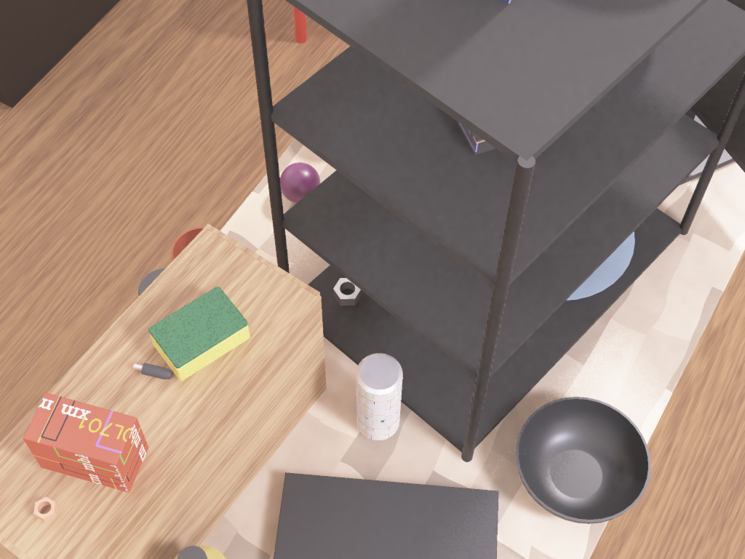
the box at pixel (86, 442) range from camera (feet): 3
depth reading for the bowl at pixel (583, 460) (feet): 4
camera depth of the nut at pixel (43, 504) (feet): 4
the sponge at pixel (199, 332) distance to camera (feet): 4
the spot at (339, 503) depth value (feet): 4
